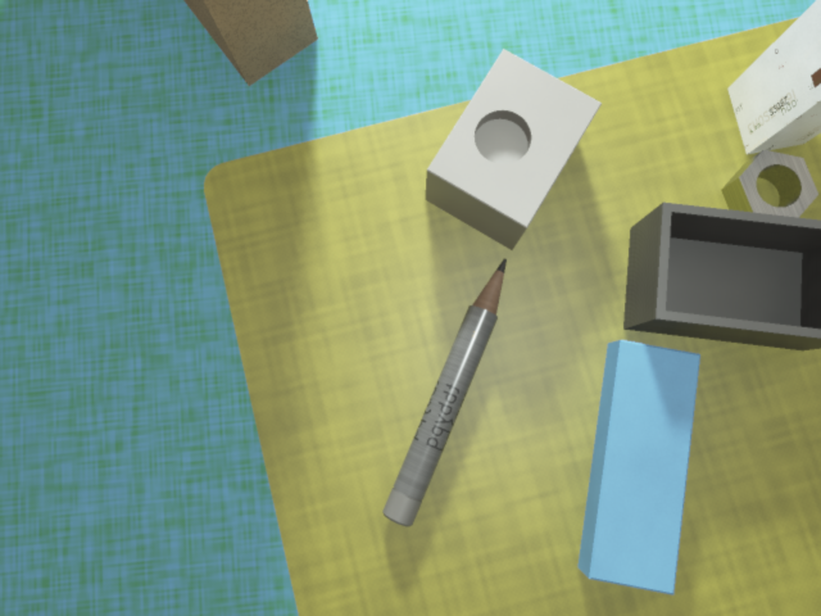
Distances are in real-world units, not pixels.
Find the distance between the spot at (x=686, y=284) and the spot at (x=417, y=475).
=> roughly 6.1 inches
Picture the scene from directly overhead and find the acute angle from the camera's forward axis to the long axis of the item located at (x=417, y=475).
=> roughly 26 deg
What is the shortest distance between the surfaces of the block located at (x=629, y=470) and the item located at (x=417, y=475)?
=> roughly 2.1 inches
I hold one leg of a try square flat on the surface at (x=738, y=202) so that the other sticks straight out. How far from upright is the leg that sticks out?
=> roughly 90 deg
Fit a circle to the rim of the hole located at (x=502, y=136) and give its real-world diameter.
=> roughly 1.0 inches
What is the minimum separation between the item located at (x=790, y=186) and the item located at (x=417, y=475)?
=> roughly 4.5 inches
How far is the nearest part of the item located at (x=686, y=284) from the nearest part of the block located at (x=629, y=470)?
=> roughly 0.3 inches
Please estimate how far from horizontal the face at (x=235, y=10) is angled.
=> roughly 90 deg
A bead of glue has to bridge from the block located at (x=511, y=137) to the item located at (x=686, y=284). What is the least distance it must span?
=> roughly 1.7 inches
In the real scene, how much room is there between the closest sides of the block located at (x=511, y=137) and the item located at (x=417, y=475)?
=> roughly 0.3 inches
